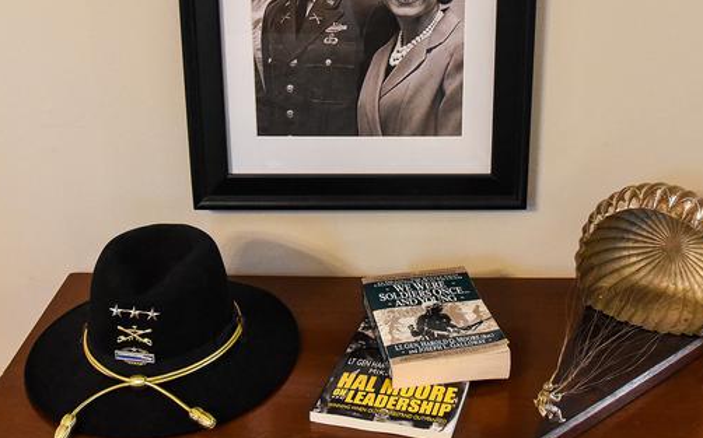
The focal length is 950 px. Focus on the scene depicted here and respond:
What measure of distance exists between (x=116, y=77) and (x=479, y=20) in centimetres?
46

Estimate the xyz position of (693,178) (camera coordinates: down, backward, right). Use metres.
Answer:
(-0.05, -1.23, 0.45)

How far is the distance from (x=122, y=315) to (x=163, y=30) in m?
0.38

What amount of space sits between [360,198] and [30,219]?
45 cm

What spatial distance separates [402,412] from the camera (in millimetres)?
982

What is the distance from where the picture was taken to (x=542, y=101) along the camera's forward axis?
3.94 feet

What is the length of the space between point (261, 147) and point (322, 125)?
3.3 inches

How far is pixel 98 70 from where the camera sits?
120 cm

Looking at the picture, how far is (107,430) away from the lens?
0.97 m

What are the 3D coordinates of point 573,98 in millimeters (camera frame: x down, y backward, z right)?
(-153, -1196, 282)

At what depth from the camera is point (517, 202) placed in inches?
48.2

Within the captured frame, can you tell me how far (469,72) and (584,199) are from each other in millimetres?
240

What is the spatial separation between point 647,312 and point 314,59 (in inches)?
19.9

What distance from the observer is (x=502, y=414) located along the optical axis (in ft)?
3.25

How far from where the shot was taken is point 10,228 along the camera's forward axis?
1.29 meters

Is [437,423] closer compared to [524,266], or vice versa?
[437,423]

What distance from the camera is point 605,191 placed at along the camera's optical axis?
4.08ft

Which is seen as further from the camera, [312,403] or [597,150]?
[597,150]

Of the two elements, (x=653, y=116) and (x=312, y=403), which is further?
(x=653, y=116)

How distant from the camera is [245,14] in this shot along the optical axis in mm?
1150

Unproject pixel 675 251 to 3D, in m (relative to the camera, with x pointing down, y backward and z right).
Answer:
(0.04, -1.12, 0.39)
